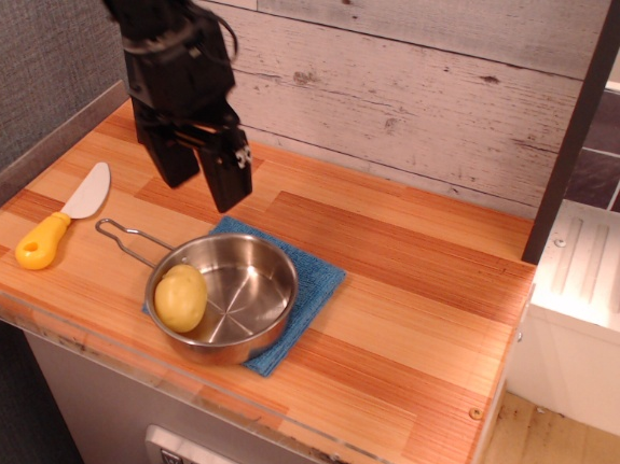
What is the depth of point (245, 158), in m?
0.386
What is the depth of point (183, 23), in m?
0.368
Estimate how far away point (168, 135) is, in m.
0.427
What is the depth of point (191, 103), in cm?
38.8
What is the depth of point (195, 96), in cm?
38.8
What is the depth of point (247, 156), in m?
0.387
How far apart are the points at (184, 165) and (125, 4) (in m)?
0.130
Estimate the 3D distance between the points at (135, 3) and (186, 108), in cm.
6.4
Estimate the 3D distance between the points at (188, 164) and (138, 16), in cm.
12.4
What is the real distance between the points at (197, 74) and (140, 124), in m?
0.062
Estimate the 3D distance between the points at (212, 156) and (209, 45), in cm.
6.5
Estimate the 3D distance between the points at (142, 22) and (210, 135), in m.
0.072
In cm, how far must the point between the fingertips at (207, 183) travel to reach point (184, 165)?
2.7
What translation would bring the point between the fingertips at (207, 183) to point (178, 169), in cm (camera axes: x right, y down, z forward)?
-2.1, -1.1, 1.3
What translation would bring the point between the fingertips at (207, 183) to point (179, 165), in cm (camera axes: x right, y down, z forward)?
-2.1, -1.4, 1.2
